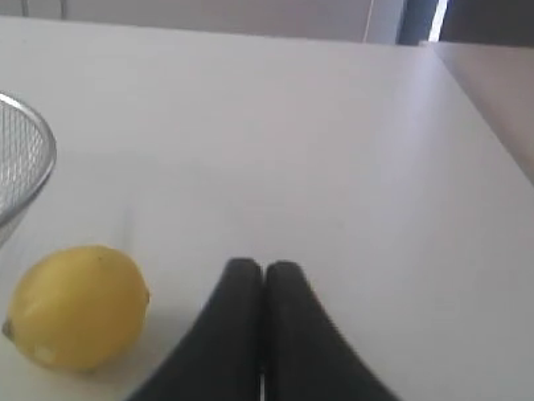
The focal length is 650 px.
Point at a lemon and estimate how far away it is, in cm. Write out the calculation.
Pixel: (77, 305)
Endpoints: (13, 291), (143, 323)
Apparent span = sqrt((143 - 13)^2 + (323 - 291)^2) = 134 px
True span ≈ 6.1 cm
Depth = focal length * true span / apparent span = 650 * 6.1 / 134 = 29.6 cm
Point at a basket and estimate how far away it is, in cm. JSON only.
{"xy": [27, 125], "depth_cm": 39.5}
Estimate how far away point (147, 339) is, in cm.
33.9
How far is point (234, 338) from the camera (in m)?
0.09
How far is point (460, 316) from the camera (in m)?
0.37
